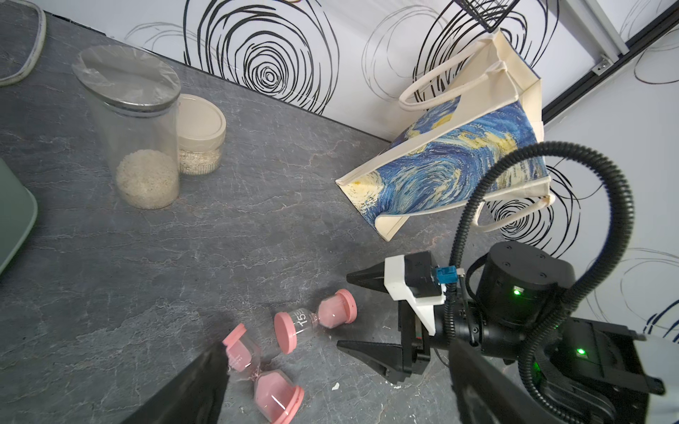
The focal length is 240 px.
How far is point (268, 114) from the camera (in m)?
0.494
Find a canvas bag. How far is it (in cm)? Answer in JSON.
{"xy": [482, 119], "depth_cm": 31.0}
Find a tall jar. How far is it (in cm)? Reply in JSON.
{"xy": [131, 83], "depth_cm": 19.7}
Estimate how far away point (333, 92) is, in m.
0.589
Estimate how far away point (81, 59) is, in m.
0.184
